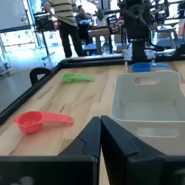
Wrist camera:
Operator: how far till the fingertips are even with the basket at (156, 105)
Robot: 28.7 centimeters
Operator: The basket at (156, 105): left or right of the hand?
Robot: Right
